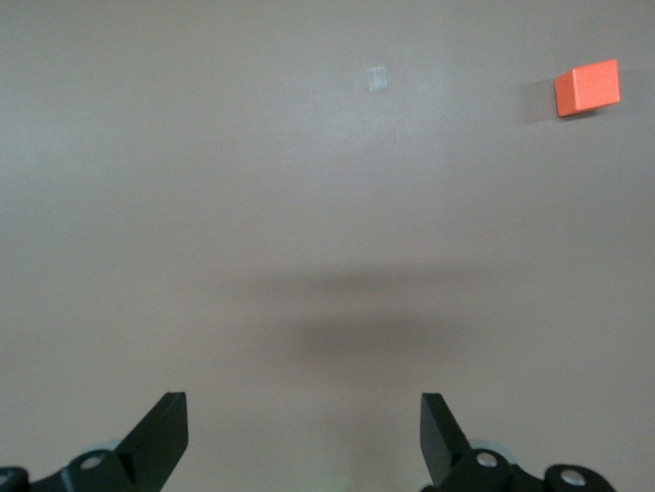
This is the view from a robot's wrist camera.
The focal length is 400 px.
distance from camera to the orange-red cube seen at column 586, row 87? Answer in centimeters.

46.6

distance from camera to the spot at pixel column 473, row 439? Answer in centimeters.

60.1

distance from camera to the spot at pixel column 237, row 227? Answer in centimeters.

58.1

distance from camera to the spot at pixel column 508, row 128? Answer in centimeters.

52.5

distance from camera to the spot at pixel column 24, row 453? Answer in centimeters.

68.3

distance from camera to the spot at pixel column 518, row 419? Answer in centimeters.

59.1

